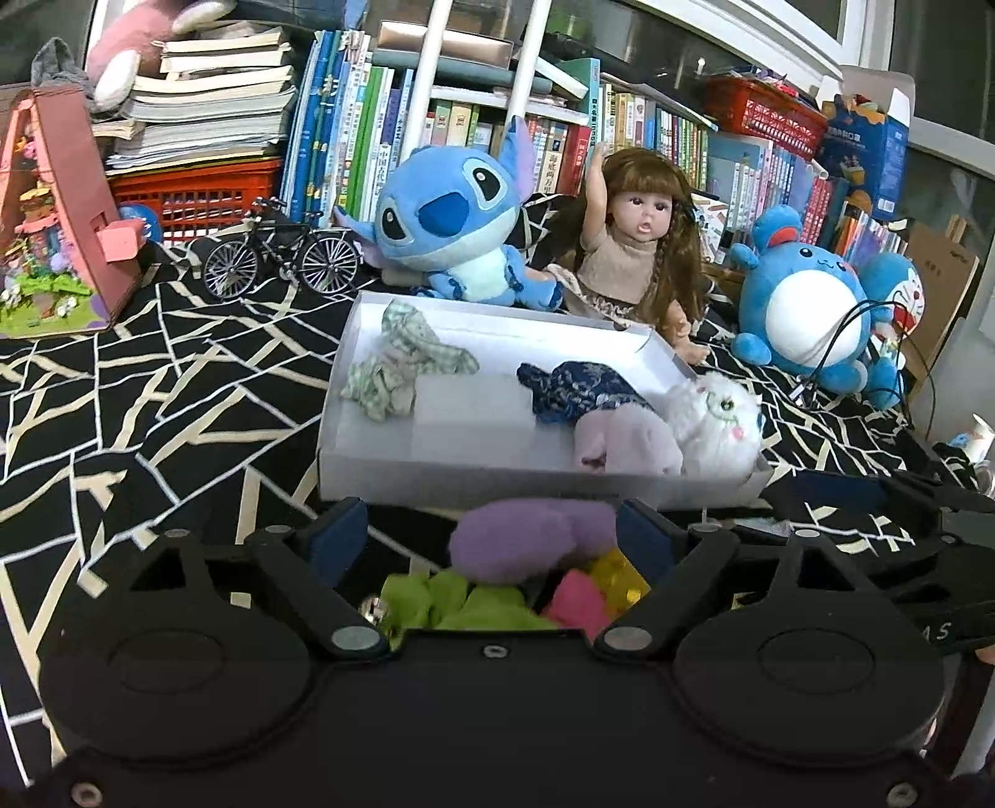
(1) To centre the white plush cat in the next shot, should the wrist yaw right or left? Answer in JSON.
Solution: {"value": "right"}
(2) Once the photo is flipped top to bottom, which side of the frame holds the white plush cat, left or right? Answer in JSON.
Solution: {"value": "right"}
